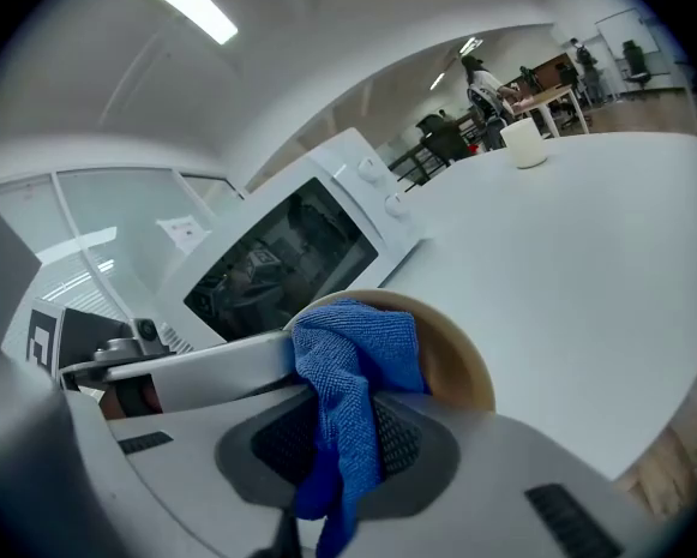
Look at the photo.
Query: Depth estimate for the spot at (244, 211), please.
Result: 0.222 m
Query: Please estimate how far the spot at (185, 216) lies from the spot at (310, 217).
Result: 1.464 m
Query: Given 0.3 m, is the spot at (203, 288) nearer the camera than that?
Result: Yep
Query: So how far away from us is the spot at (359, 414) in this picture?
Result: 0.075 m
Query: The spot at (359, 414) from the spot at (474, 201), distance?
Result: 0.426 m
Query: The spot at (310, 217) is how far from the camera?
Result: 0.261 m
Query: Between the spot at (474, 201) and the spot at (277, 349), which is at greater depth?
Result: The spot at (474, 201)
